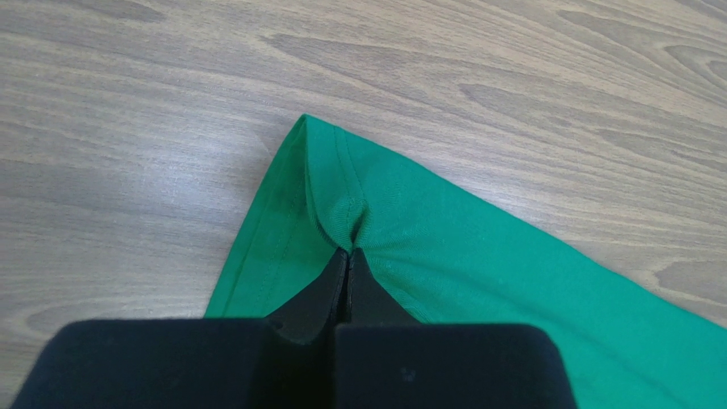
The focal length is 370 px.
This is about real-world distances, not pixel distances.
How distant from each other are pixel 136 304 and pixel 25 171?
84 millimetres

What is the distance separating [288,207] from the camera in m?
0.209

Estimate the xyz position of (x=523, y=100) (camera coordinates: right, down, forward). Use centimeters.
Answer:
(10.7, -7.4, 24.8)

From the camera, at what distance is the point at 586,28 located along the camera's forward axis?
257 millimetres

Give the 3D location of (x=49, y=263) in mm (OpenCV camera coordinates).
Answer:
(-160, 27, 184)

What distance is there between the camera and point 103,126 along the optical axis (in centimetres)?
18.6

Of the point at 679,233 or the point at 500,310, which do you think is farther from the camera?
the point at 679,233

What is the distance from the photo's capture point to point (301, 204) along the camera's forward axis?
0.688 ft

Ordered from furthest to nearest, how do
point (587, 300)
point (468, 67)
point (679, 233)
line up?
point (679, 233)
point (587, 300)
point (468, 67)

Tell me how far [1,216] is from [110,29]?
0.106 m

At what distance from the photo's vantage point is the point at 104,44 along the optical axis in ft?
0.602

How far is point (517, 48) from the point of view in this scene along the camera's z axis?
0.244 m

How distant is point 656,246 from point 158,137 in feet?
1.176

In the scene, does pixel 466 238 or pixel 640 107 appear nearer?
pixel 466 238

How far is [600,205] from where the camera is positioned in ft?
0.890

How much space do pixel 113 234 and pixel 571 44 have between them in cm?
31.0

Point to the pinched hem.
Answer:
[341, 221]

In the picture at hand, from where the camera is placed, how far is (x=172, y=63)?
0.631 feet
